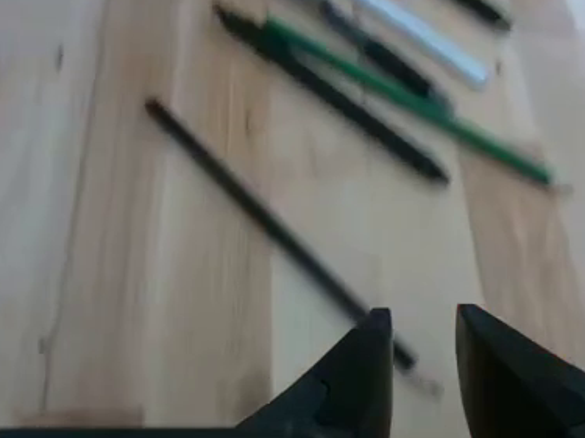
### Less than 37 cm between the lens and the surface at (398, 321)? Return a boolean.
True

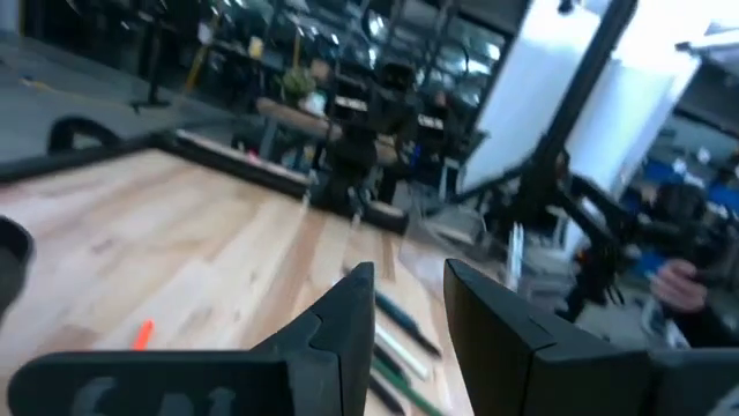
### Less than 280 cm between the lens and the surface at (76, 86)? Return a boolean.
False

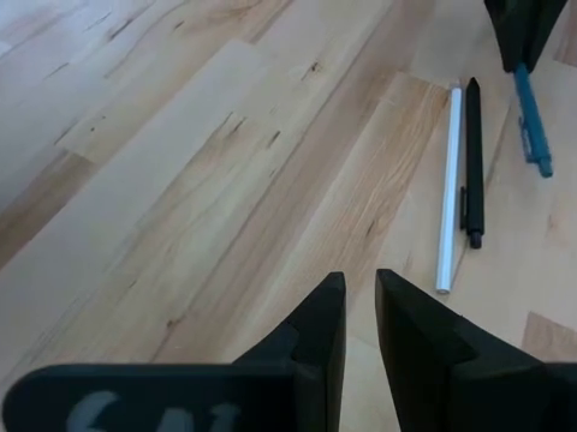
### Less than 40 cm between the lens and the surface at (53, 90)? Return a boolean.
True

